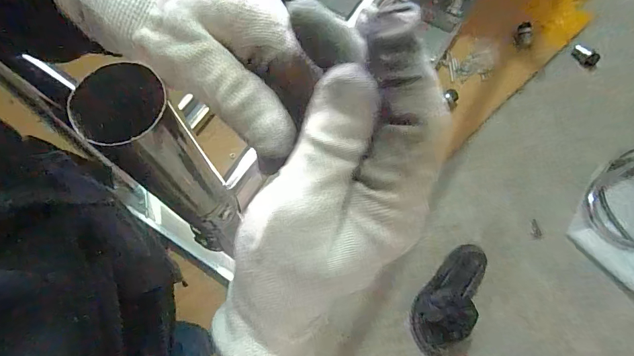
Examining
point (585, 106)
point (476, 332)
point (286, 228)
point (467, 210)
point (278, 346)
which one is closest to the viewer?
point (286, 228)

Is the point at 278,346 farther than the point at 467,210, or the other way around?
the point at 467,210

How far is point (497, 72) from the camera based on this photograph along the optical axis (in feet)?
3.510

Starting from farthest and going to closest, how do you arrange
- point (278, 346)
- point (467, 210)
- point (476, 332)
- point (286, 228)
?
1. point (467, 210)
2. point (476, 332)
3. point (278, 346)
4. point (286, 228)

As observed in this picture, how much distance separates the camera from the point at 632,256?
911 mm

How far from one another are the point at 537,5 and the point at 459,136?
0.512m

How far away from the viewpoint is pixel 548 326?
0.863m

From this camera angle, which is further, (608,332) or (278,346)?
(608,332)

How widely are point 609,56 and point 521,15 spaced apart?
0.268 meters

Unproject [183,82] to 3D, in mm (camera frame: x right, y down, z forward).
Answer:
(-55, -39, 157)

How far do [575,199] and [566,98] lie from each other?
28.8 cm

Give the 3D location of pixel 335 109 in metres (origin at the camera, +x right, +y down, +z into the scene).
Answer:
(0.006, -0.024, 0.135)

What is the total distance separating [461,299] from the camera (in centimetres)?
80.2

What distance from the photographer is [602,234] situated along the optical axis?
93.3cm

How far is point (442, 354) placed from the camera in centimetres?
81.2

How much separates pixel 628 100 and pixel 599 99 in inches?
3.18

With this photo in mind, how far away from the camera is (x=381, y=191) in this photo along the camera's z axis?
137mm

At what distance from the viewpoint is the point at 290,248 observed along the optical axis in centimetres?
14.1

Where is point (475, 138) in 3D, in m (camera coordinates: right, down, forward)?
(0.399, -0.101, 0.998)

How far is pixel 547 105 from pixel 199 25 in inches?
44.23

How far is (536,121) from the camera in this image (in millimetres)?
1032

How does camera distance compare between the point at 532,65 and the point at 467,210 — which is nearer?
the point at 467,210

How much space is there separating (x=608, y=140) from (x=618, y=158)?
5.5cm
